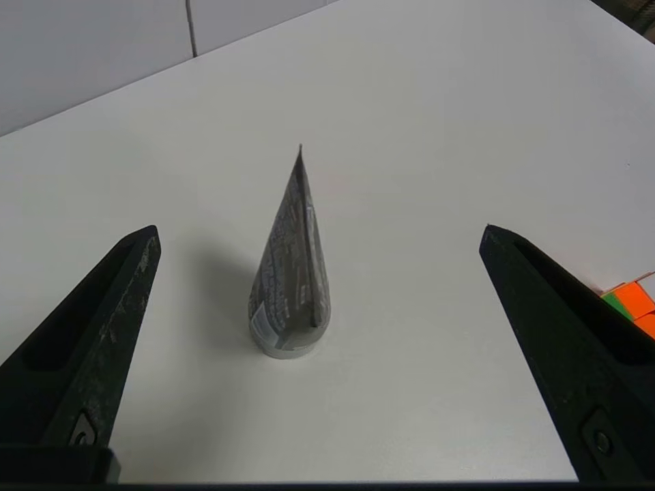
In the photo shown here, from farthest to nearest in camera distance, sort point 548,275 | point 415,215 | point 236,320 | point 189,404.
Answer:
point 415,215, point 236,320, point 189,404, point 548,275

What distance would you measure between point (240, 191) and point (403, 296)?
14.0 centimetres

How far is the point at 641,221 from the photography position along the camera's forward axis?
367mm

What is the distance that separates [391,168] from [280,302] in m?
0.191

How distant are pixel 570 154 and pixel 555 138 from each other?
19 millimetres

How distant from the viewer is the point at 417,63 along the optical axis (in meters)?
0.410

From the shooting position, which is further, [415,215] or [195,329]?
[415,215]

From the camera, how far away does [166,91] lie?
35.7 cm

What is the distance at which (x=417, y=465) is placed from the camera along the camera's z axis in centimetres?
26.2

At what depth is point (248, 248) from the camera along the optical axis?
0.307 metres

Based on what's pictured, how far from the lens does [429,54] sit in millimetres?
418

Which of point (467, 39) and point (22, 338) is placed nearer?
point (22, 338)

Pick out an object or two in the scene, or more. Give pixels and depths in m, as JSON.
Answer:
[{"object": "black squeeze tube", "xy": [290, 272], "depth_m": 0.191}]

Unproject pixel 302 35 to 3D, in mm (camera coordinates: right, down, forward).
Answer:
(-24, -197, 408)

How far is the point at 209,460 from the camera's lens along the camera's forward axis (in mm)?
245

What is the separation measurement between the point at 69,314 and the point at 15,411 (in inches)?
0.90

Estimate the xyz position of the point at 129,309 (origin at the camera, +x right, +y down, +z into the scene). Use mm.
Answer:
(-43, 14, 92)

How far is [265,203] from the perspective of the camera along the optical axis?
1.065 ft
